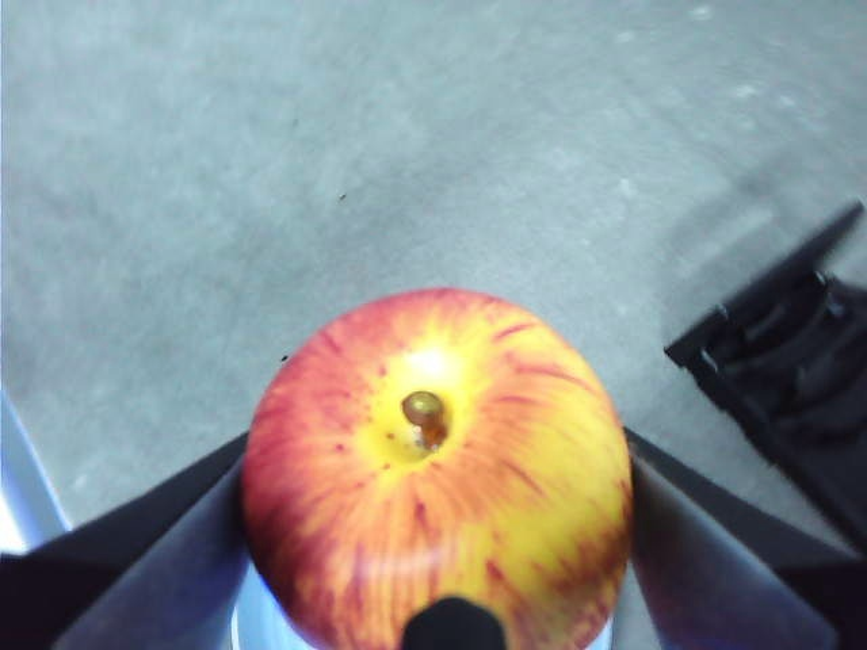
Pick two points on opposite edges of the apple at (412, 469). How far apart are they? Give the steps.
True size: about 6.4 cm
Edge pixels: (244, 469), (629, 469)
Apparent size = 629 - 244 = 385 px
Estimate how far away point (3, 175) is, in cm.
42.4
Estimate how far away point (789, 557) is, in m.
0.082
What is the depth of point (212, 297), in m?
0.403
